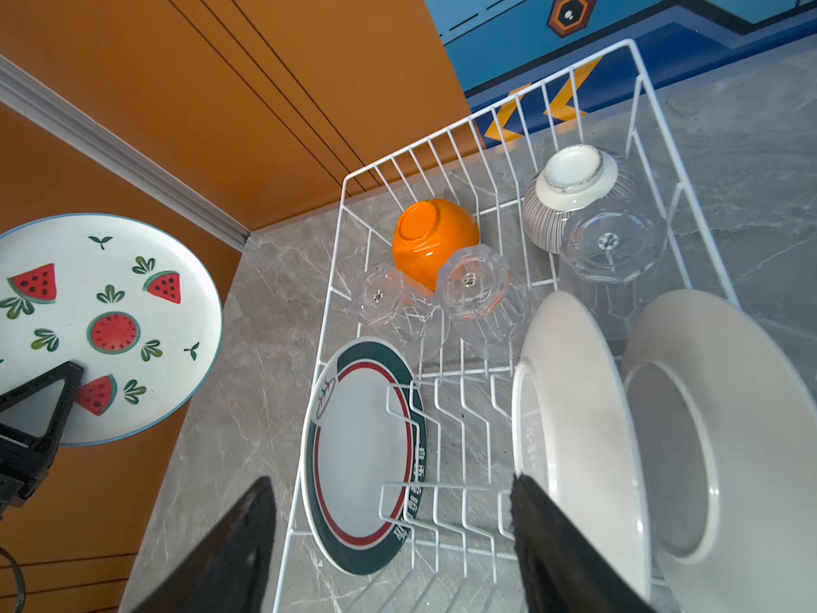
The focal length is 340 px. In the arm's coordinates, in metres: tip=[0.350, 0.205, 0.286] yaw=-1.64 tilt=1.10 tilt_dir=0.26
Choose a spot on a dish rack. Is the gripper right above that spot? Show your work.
Dish rack: pixel (453, 565)
Going straight down, the gripper lands at: (562, 507)
Offset right in the picture ≈ -0.106 m
Offset up in the picture ≈ -0.041 m
Picture right, in the arm's axes = (cos(yaw), sin(yaw)) = (cos(-1.64), sin(-1.64)) = (-0.069, -0.998)
Picture up, in the arm's axes = (-sin(yaw), cos(yaw)) = (0.998, -0.069)
Move = offset right · picture right + offset up · picture up = -0.106 · (-0.069, -0.998) + (-0.041) · (0.998, -0.069) = (-0.034, 0.109) m
Target = tip + move = (0.350, 0.205) + (-0.034, 0.109) = (0.316, 0.314) m
Length of the move = √((-0.034)² + 0.109²) = 0.114 m
Lined up (within 0.02 m)? 0.114 ≥ 0.02, so no
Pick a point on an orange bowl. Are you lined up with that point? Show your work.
Orange bowl: pixel (436, 231)
Going straight down, the gripper lands at: (562, 507)
Offset right in the picture ≈ -0.060 m
Offset up in the picture ≈ 0.256 m
Picture right, in the arm's axes = (cos(yaw), sin(yaw)) = (cos(-1.64), sin(-1.64)) = (-0.069, -0.998)
Picture up, in the arm's axes = (-sin(yaw), cos(yaw)) = (0.998, -0.069)
Move = offset right · picture right + offset up · picture up = -0.060 · (-0.069, -0.998) + 0.256 · (0.998, -0.069) = (0.260, 0.042) m
Target = tip + move = (0.350, 0.205) + (0.260, 0.042) = (0.610, 0.247) m
Length of the move = √(0.260² + 0.042²) = 0.263 m
Lined up (within 0.02 m)? 0.263 ≥ 0.02, so no
